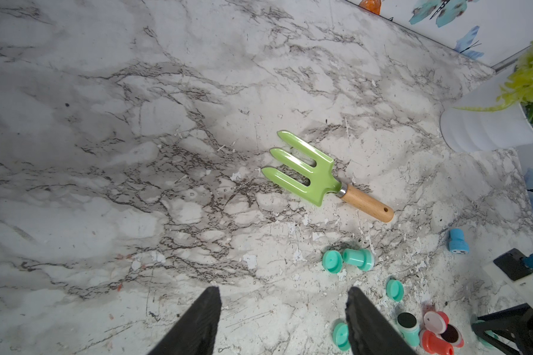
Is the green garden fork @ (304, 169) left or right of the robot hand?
right
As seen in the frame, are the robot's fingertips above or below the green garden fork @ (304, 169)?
below
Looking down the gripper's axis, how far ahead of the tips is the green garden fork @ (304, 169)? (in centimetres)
17.7 cm
